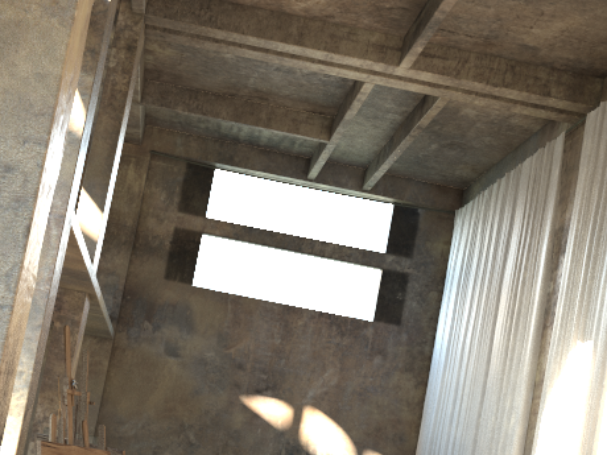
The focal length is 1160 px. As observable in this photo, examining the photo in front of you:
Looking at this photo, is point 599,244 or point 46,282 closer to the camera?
point 46,282

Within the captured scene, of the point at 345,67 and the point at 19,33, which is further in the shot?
the point at 345,67

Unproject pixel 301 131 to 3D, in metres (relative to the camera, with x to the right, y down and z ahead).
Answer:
(-0.06, -2.11, 26.01)

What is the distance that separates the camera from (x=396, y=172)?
29691 millimetres

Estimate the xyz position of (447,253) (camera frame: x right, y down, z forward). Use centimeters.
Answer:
(368, 70, 3017)

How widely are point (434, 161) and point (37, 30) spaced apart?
2305cm

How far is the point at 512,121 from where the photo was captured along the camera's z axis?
24388 mm

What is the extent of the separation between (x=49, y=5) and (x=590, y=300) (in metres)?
14.7

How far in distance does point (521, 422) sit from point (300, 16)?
8239 mm

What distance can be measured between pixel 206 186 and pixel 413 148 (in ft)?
18.2

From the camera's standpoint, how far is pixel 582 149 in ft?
68.8

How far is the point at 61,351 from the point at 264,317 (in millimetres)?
10578

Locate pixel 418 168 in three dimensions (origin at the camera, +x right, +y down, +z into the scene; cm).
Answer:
(280, -142, 2897)

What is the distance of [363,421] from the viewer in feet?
95.5

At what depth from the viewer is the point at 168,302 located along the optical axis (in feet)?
95.1

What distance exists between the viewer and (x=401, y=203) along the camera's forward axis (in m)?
30.3

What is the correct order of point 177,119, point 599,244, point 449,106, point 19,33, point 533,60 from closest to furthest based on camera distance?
1. point 19,33
2. point 599,244
3. point 533,60
4. point 449,106
5. point 177,119

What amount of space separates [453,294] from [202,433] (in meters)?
7.02

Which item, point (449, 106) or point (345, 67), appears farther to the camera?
point (449, 106)

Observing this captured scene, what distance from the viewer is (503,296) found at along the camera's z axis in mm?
23841

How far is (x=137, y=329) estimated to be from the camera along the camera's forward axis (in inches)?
1133

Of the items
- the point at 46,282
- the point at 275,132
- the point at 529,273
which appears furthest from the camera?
the point at 275,132

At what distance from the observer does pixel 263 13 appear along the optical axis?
2067cm
